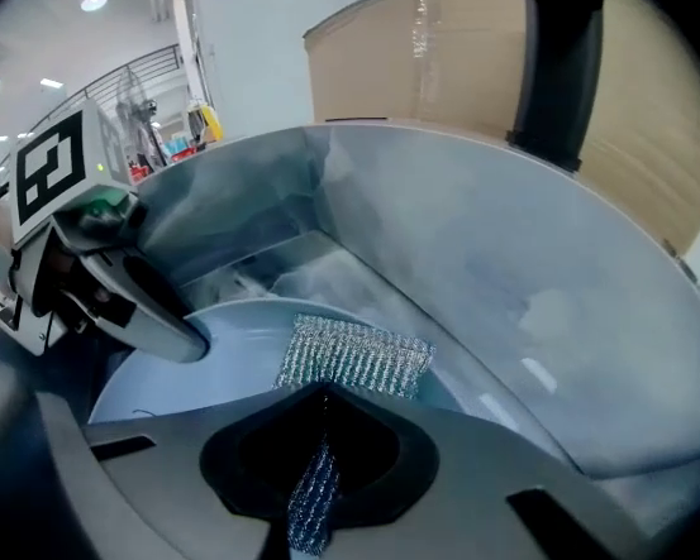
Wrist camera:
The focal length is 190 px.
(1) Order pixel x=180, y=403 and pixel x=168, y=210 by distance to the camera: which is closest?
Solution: Pixel x=180, y=403 is nearer the lens.
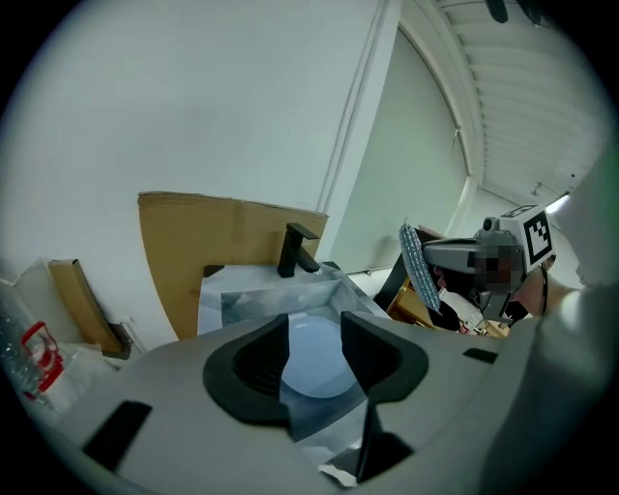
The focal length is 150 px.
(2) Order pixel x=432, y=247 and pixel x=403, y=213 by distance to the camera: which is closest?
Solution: Pixel x=432, y=247 is nearer the lens.
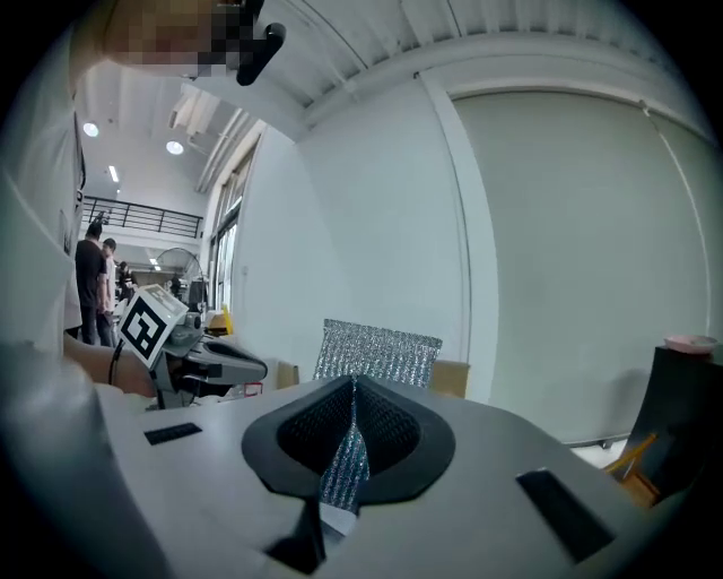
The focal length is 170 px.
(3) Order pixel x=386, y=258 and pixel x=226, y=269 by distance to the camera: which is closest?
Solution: Pixel x=386, y=258 is nearer the lens.
